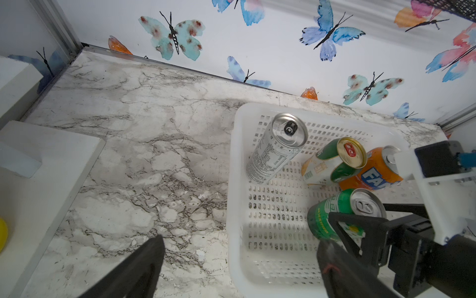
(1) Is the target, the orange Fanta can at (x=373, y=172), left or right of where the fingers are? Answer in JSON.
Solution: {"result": "right"}
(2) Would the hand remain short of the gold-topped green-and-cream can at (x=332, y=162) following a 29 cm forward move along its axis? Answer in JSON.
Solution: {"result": false}
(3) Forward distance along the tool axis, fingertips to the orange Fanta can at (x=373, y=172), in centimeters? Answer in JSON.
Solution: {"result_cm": 17.9}
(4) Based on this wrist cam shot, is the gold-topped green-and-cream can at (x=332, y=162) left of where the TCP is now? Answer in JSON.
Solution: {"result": false}
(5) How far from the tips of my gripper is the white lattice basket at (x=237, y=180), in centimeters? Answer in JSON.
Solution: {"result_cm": 13.2}
